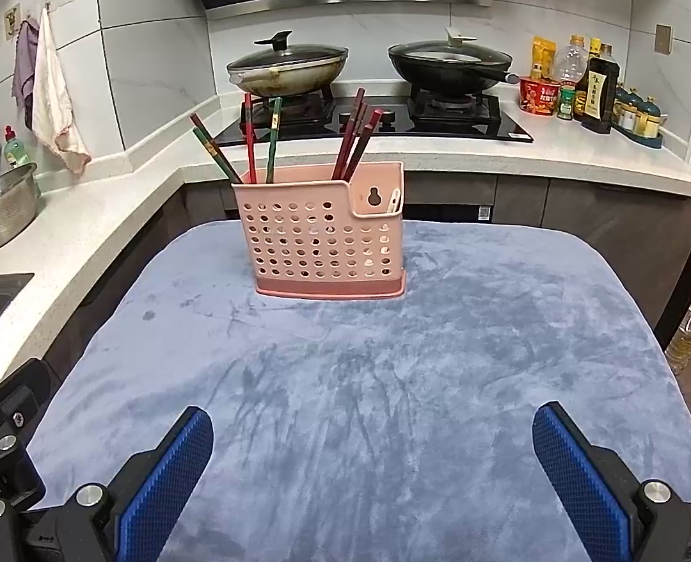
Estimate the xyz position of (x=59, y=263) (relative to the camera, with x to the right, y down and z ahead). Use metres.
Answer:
(-0.472, -0.035, 0.528)

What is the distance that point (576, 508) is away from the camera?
0.069 meters

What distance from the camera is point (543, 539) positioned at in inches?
8.78

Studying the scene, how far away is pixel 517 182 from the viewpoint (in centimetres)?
77.6

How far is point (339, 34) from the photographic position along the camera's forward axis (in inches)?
44.01

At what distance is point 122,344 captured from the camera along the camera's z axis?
445 millimetres

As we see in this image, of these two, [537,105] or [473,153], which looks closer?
[473,153]

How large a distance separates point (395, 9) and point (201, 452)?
4.382 ft

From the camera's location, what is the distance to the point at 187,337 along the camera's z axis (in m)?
0.445

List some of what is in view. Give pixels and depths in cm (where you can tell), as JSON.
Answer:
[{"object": "soft blue-grey cloth", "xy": [372, 413], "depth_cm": 34.1}, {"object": "black stove", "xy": [389, 118]}]

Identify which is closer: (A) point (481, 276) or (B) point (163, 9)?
(A) point (481, 276)

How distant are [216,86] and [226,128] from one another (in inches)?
16.31

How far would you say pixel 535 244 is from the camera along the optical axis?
0.547m

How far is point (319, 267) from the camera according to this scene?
46.3 cm

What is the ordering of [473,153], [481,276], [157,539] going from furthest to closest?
[473,153], [481,276], [157,539]

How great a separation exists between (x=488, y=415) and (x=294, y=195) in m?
0.293

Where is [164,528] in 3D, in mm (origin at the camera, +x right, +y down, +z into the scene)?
(-45, 58, 74)

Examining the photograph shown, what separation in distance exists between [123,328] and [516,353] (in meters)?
0.482
